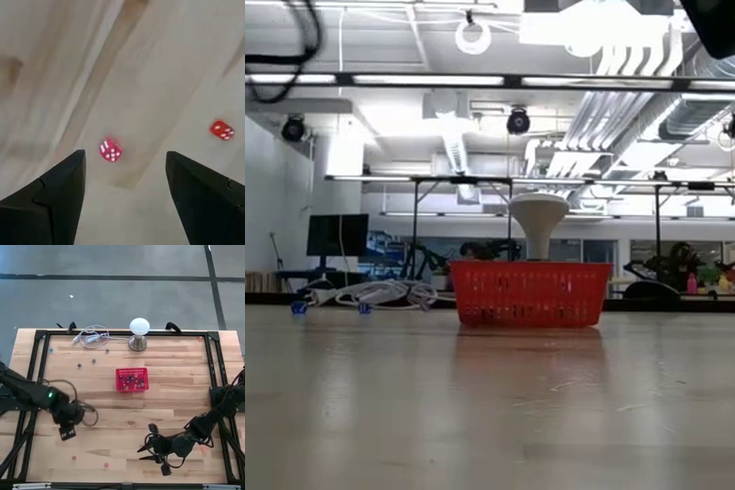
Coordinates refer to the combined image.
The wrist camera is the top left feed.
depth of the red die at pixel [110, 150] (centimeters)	19
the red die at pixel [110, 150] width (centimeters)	2
